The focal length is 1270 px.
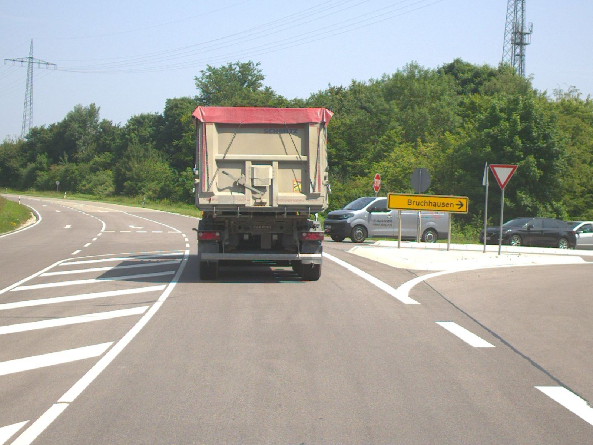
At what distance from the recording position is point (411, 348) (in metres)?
13.4

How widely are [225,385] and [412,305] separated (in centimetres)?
928

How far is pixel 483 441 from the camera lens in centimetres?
822

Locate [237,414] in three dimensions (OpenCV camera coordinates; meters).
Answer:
(-0.42, 1.36, 9.09)

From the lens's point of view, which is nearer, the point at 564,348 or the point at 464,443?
the point at 464,443

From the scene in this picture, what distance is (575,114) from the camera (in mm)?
73323

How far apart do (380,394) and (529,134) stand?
191ft

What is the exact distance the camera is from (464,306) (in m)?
19.4

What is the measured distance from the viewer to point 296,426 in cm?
873

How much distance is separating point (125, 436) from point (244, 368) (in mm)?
3566

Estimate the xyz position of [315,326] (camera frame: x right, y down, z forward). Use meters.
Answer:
(0.23, 1.30, 15.94)

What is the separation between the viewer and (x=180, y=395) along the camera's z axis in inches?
391

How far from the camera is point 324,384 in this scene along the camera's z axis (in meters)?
10.8

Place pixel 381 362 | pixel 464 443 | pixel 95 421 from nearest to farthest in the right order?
pixel 464 443 → pixel 95 421 → pixel 381 362

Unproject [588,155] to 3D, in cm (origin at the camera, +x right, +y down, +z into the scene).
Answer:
(1660, -378, 7221)

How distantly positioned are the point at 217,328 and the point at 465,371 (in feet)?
15.2

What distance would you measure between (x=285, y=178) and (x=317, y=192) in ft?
2.15

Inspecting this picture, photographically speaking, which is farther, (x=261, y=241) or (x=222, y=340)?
(x=261, y=241)

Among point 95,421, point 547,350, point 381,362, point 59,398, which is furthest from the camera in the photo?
point 547,350

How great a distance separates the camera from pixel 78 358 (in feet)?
40.5

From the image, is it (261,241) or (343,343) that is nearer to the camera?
(343,343)

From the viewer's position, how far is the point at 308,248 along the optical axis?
24.6m

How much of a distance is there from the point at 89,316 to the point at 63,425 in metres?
8.19
